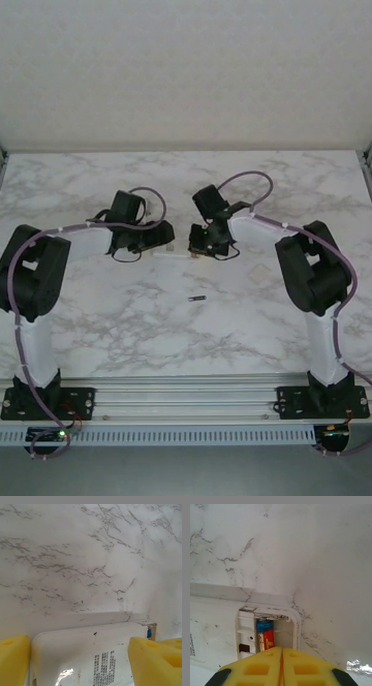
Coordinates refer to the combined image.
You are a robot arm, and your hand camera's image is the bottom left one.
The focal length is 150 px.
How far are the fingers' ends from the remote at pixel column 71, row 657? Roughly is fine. 1 cm.
